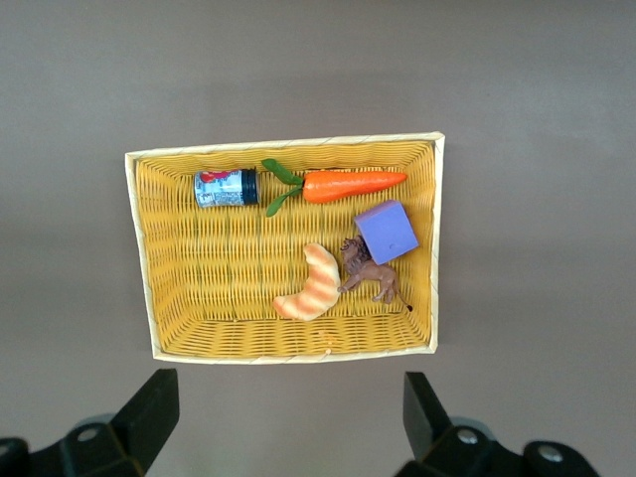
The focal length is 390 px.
Question: Please report the left/right offset of the carrot at <321, 186> from the gripper.
Answer: Right: 1.5 centimeters.

Question: the basket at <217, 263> or the purple cube closer to fingers
Answer: The purple cube.

Question: Exercise: find the lateral displacement from the fingertips to the striped croissant toy.
Answer: Right: 1.3 centimeters.

Question: In the gripper's own frame, where vertically is the carrot at <321, 186> compared with the gripper's line of pointing?
Answer: Up: 9.0 centimeters.

